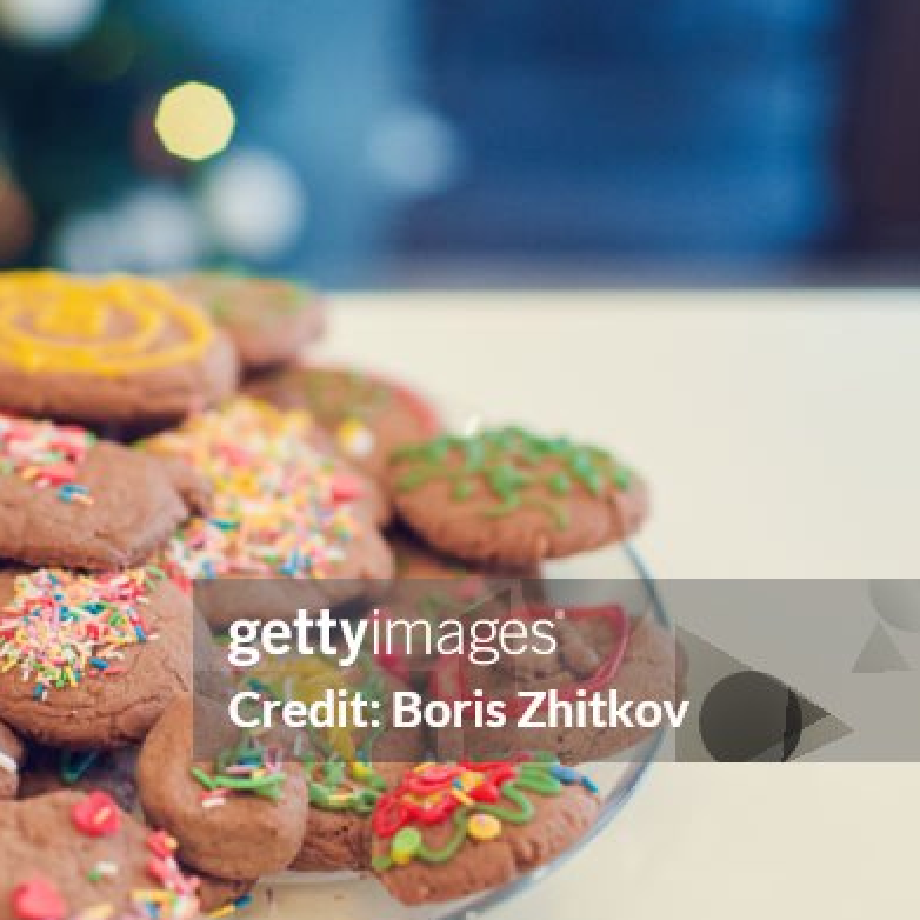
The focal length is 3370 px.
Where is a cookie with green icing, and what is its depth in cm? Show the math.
Position in the image: (518, 495)
Edges: (391, 488), (650, 504)
Apparent size = √((650 − 391)² + (504 − 488)²) = 259 px
True size ≈ 5.9 cm
Depth = focal length × true size / apparent size = 3370 × 5.9 / 259 = 76.8 cm
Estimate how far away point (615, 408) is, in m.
0.90
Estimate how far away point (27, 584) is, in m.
0.71
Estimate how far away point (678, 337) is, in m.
0.95
